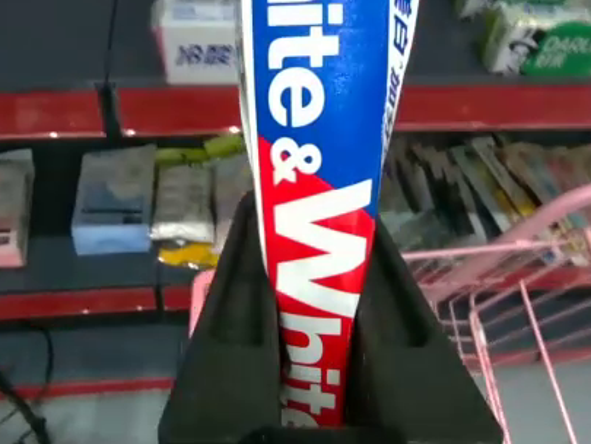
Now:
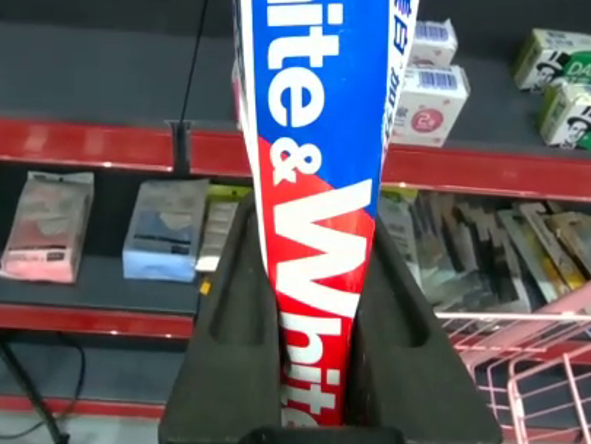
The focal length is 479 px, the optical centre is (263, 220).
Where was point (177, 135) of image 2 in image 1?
[102, 95]
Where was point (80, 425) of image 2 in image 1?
[56, 409]
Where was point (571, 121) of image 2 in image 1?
[512, 46]
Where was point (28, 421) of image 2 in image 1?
[0, 411]
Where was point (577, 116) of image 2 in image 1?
[518, 39]
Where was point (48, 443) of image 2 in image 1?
[24, 429]
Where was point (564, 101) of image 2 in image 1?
[504, 25]
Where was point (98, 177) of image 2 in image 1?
[36, 151]
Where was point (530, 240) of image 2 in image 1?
[482, 174]
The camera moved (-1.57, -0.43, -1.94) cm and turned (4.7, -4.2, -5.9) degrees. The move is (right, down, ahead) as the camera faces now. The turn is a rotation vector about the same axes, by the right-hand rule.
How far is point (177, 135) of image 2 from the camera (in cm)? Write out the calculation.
Same point in image 1: (102, 95)
Lens distortion: small
With the camera's turn undone = (102, 95) rotated by (-4.7, 4.2, 5.9) degrees = (154, 125)
Shift in x = 154 - 177 = -23 px
Pixels from centre = 154 - 263 = -109 px
Depth = (focal length * move right - pixels from centre * move ahead) / shift = (479 * (-1.57) - (-109) * (-1.94)) / (-23) = (-752.03 - 211.46) / (-23) = -963.49 / (-23) = 41.9 cm
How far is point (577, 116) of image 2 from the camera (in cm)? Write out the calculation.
Same point in image 1: (518, 39)
Lens distortion: small
With the camera's turn undone = (518, 39) rotated by (-4.7, 4.2, 5.9) degrees = (574, 105)
Shift in y = 105 - 116 = -11 px
Pixels from centre = 105 - 220 = -115 px
Depth = (focal length * move down - pixels from centre * move ahead) / shift = (479 * (-0.43) - (-115) * (-1.94)) / (-11) = (-205.97 - 223.1) / (-11) = -429.07 / (-11) = 39.0 cm
